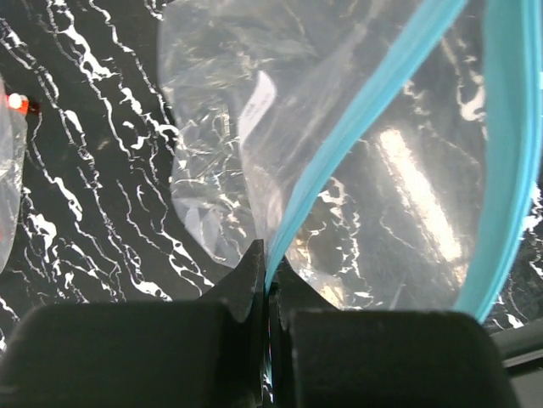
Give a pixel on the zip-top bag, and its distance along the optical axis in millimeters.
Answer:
(221, 127), 300 millimeters

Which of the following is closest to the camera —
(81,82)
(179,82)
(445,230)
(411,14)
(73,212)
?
(411,14)

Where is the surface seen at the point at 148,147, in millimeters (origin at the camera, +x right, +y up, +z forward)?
(-121, 58, 321)

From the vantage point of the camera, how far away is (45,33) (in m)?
0.323

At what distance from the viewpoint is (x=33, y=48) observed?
32.9cm

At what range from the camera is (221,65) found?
291 millimetres

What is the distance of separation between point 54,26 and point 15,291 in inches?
12.14

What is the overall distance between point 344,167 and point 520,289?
0.174m

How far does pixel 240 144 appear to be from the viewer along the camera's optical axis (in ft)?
0.978

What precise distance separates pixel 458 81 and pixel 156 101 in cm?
25.8

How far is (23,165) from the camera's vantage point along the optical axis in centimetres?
36.0

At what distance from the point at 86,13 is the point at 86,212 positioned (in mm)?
195

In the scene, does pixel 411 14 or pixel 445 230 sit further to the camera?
pixel 445 230

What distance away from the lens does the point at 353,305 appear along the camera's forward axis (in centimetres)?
30.5

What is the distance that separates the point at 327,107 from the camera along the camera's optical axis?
0.909 feet

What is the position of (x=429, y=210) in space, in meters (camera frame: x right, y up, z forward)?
(0.130, -0.003, 0.272)

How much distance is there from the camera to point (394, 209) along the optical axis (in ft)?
0.914

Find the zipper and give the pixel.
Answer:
(365, 110)

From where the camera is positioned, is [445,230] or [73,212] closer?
[445,230]
